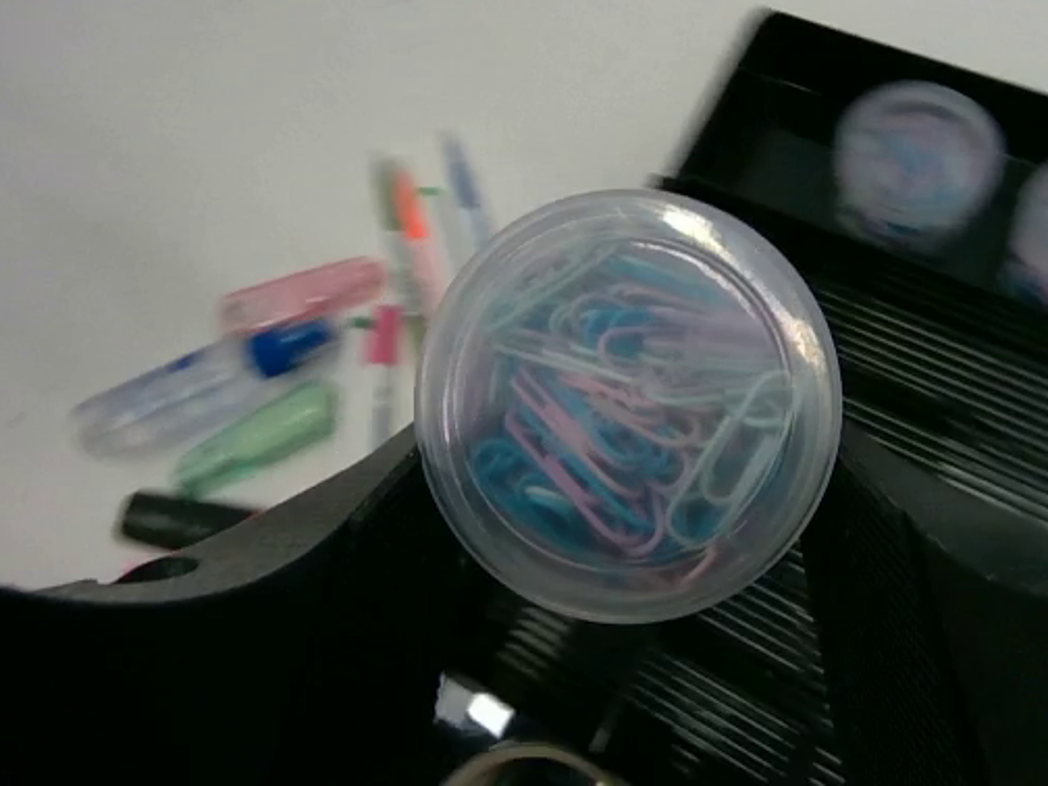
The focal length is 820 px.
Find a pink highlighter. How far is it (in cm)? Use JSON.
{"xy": [342, 285], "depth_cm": 40.5}
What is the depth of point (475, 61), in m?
0.447
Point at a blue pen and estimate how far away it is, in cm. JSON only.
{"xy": [458, 167], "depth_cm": 42.5}
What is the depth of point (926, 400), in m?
0.331
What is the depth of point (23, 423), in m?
0.421
